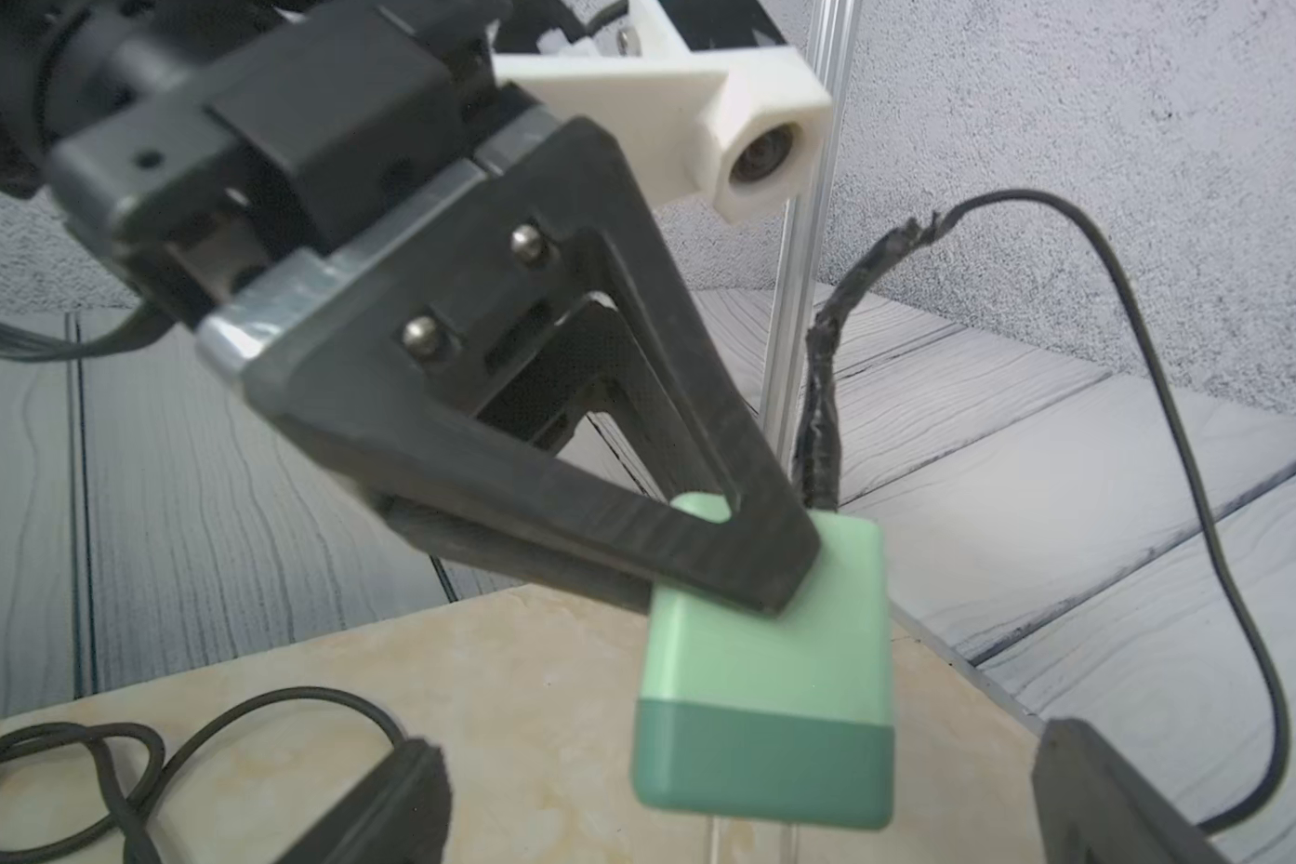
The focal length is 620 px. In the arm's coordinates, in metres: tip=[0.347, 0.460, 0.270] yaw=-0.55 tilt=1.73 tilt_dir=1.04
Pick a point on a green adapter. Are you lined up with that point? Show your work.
Green adapter: at (767, 696)
Spot straight below the gripper: (717, 748)
Gap right in the image ≈ 0.006 m
Gap up in the image ≈ 0.003 m
Image right, in the arm's axes = (cos(yaw), sin(yaw)) = (cos(-0.55), sin(-0.55)) = (0.853, -0.523)
Image up, in the arm's axes = (-sin(yaw), cos(yaw)) = (0.523, 0.853)
Move = gap right × image right + gap up × image up = 0.006 × (0.853, -0.523) + 0.003 × (0.523, 0.853) = (0.007, -0.001) m
New position = tip + move = (0.347, 0.460) + (0.007, -0.001) = (0.354, 0.459) m
Length of the move = √(0.007² + (-0.001)²) = 0.007 m
Lined up (within 0.02 m)? 0.007 < 0.02, so yes
